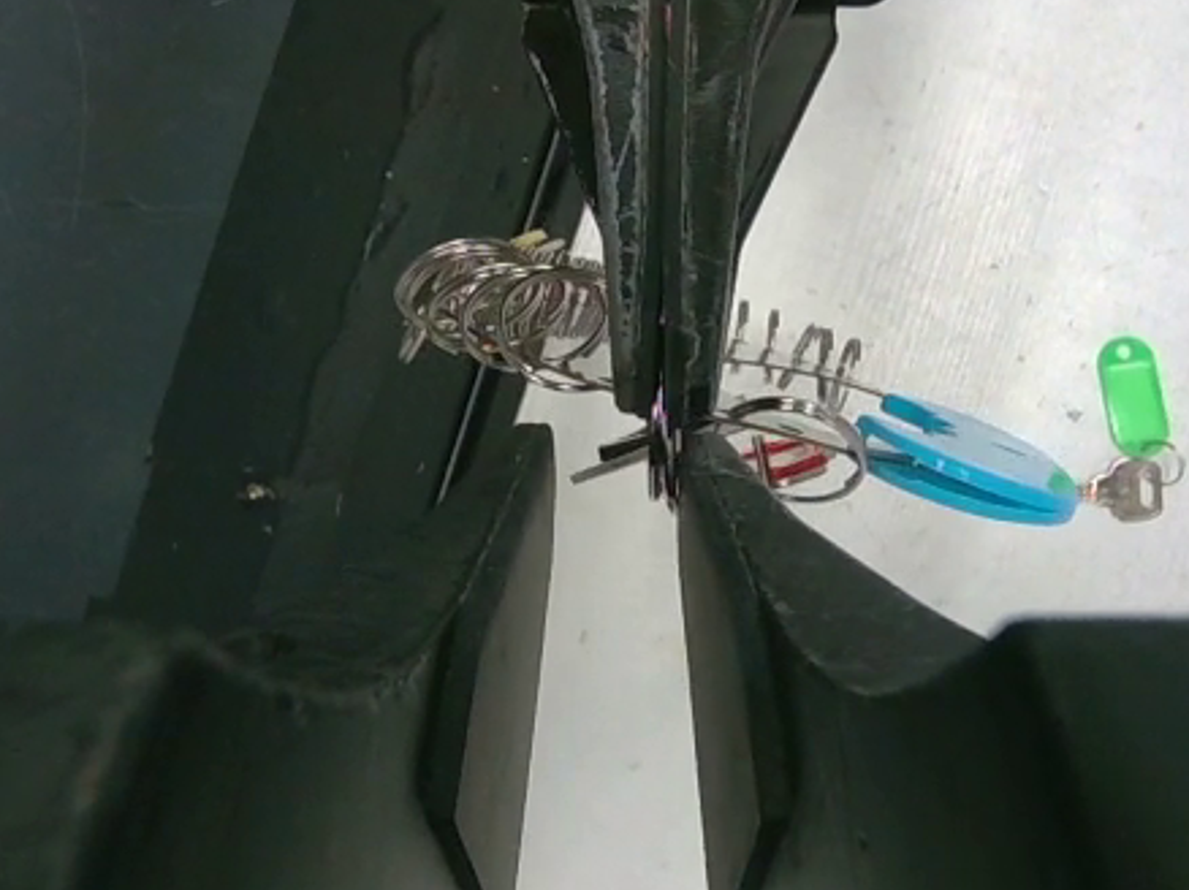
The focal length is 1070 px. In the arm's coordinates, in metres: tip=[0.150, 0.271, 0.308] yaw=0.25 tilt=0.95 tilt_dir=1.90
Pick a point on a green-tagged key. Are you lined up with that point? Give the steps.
Green-tagged key: pixel (1136, 478)
Spot straight below the gripper: (704, 419)
Gap right in the image ≈ 0.176 m
Gap up in the image ≈ -0.023 m
Image right, in the arm's axes = (cos(yaw), sin(yaw)) = (cos(0.25), sin(0.25)) = (0.969, 0.247)
Image up, in the arm's axes = (-sin(yaw), cos(yaw)) = (-0.247, 0.969)
Move = gap right × image right + gap up × image up = 0.176 × (0.969, 0.247) + (-0.023) × (-0.247, 0.969) = (0.176, 0.021) m
Goal = tip + move = (0.150, 0.271) + (0.176, 0.021) = (0.326, 0.292) m
Distance to move = √(0.176² + 0.021²) = 0.177 m
Lined up (within 0.02 m)? 0.177 ≥ 0.02, so no
